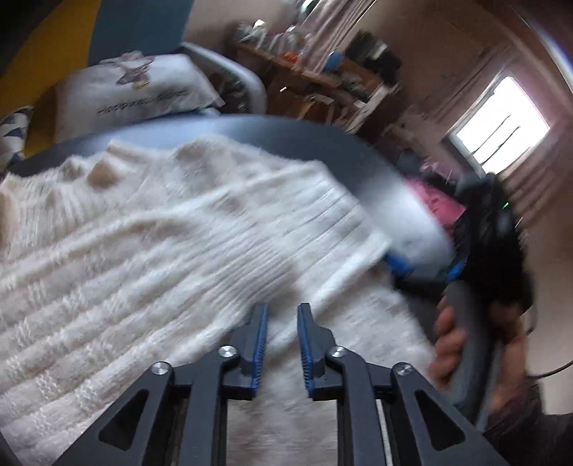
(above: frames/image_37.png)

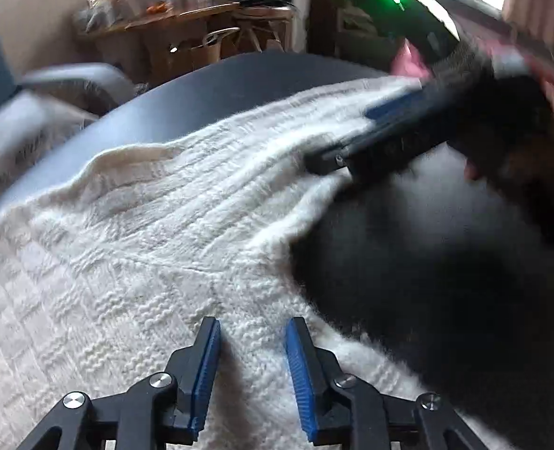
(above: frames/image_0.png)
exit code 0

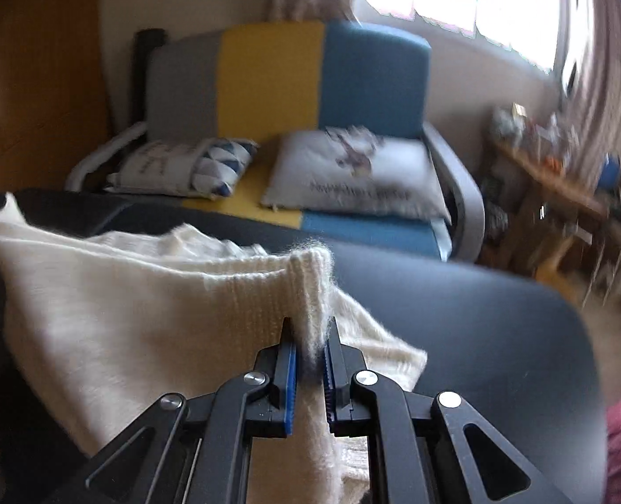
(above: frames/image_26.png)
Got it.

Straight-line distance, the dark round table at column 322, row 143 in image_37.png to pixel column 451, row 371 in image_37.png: 372 mm.
